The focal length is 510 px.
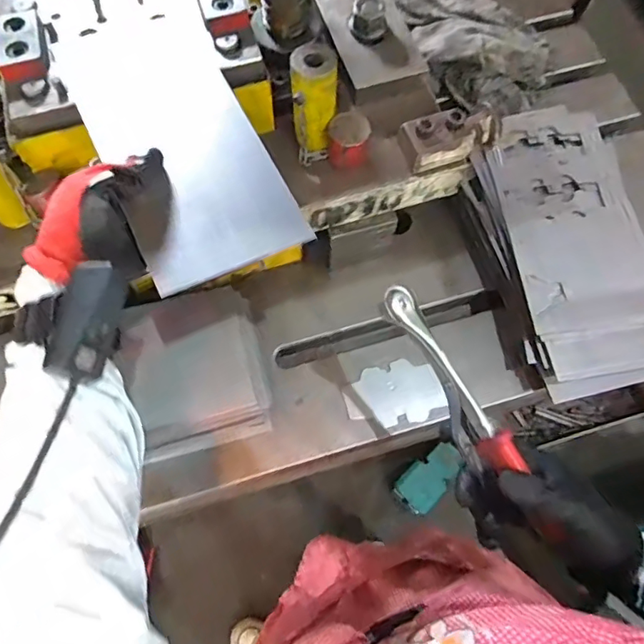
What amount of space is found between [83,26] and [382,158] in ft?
0.994

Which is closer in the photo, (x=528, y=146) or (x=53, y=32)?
(x=53, y=32)

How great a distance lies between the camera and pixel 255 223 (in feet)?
1.245

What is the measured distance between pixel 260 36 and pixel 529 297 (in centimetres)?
38.1

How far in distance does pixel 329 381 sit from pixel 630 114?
558 mm

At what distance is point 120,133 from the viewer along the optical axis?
0.397 m

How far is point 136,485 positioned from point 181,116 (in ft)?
0.936

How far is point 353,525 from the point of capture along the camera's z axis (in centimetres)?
137.9

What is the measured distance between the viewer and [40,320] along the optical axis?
311 millimetres

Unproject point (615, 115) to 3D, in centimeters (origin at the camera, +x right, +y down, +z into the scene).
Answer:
(40.6, -28.7, 71.1)

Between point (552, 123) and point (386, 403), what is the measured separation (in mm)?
392

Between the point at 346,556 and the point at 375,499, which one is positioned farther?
the point at 375,499

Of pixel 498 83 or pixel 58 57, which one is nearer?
pixel 58 57

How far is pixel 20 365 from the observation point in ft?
1.061

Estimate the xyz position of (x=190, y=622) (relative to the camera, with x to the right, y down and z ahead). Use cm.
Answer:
(-32.7, 74.9, 127.9)

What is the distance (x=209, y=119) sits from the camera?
41.1 cm

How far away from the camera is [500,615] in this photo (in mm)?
328

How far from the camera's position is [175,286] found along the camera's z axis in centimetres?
35.1

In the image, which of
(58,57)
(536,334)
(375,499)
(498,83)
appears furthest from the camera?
(375,499)

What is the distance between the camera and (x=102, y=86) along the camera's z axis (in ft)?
1.383

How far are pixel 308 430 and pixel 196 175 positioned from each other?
0.291 metres

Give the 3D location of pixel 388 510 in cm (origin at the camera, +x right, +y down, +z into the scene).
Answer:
(17.2, 49.4, 134.7)

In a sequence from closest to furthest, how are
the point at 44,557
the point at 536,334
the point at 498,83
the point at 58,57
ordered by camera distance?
the point at 44,557
the point at 58,57
the point at 536,334
the point at 498,83
